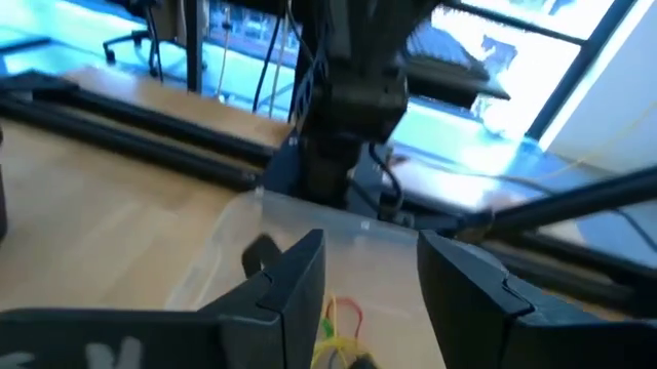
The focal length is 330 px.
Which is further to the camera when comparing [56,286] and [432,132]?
[432,132]

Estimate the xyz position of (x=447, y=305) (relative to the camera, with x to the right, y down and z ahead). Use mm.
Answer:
(29, 29, 82)

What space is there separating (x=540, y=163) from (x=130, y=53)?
10.860ft

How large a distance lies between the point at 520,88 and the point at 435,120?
2.542ft

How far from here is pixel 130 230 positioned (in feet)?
0.916

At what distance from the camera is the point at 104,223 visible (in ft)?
0.911

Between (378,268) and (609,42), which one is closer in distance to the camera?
(378,268)

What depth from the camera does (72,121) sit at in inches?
13.82

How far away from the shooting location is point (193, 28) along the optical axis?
1677 millimetres

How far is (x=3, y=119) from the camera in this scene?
0.352m

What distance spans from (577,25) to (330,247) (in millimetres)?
3088

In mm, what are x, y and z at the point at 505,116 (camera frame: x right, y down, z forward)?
(1559, -645, 2957)

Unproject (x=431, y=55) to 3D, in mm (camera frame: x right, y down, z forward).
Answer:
(198, -262, 655)

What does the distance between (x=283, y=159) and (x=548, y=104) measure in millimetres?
3090

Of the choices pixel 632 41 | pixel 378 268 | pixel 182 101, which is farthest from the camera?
pixel 632 41

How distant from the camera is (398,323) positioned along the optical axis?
0.267 metres

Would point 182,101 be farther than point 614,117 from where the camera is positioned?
No

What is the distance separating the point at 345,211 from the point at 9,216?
0.274 metres

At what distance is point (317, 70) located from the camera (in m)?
0.261

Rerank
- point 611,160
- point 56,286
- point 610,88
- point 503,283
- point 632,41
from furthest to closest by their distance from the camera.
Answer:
point 611,160, point 610,88, point 632,41, point 56,286, point 503,283

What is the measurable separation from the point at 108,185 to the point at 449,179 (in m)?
0.406

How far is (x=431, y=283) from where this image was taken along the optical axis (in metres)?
0.091

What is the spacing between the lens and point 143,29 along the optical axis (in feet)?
8.971
